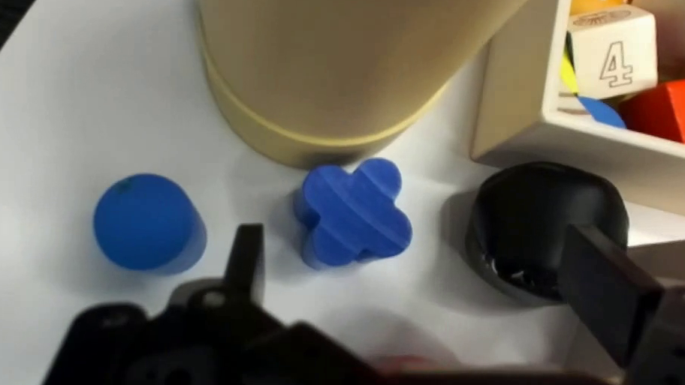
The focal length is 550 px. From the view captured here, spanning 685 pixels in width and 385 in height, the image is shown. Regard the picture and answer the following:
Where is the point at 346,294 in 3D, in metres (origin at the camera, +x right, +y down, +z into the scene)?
(0.001, 0.043, 0.232)

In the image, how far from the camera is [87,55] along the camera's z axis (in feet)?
0.750

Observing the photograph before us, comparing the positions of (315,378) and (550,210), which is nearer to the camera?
(315,378)

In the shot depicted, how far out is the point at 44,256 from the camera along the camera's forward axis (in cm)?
21.3

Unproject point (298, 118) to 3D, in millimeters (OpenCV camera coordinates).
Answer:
(-14, -23, 173)

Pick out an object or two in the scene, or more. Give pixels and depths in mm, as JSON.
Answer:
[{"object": "tan bottle", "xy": [341, 24], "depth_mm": 111}, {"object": "cube", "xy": [613, 54], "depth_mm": 227}, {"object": "table", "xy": [63, 121], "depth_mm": 222}, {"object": "blue flower-shaped block", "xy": [357, 213], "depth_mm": 196}]

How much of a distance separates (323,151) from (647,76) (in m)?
0.136

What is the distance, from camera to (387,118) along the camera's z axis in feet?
0.574

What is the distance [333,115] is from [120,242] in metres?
0.073

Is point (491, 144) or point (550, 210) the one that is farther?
point (491, 144)

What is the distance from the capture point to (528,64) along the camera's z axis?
21.3 cm

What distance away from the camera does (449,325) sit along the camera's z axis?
0.778ft

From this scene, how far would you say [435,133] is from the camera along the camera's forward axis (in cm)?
25.0

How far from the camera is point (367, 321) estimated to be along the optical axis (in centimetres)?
23.1

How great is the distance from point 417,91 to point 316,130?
3.9 cm

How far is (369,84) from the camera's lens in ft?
0.466

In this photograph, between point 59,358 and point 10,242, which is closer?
point 59,358

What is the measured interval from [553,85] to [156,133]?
15.5 centimetres
